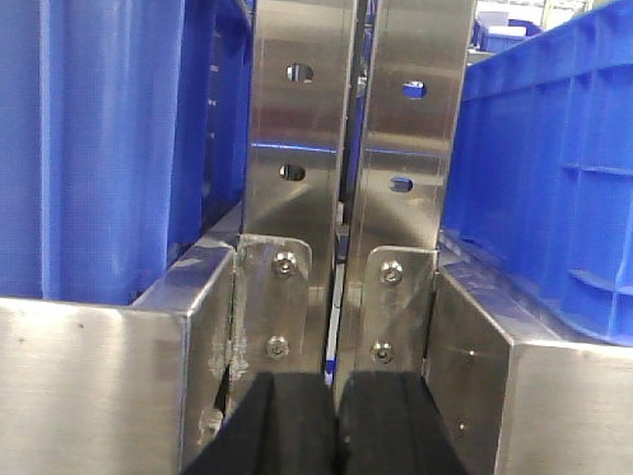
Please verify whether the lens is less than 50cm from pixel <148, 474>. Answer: Yes.
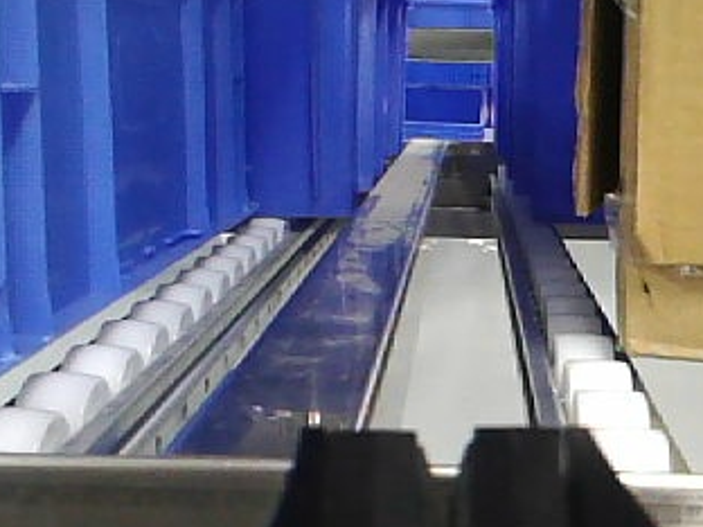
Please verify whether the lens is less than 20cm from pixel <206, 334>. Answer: No.
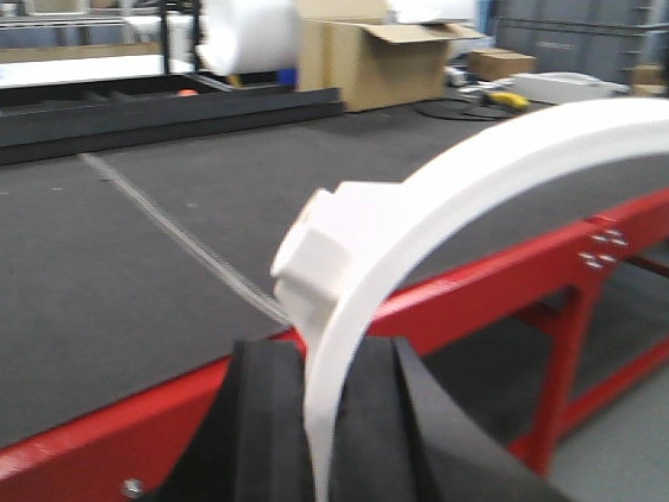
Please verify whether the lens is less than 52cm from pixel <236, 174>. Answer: No.
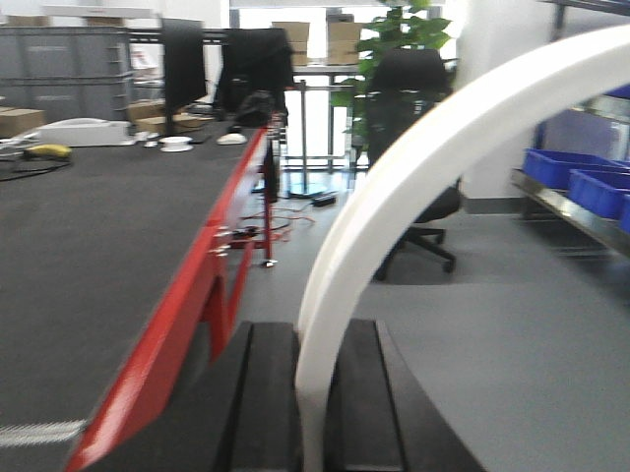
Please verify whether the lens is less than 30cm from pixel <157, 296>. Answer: No.
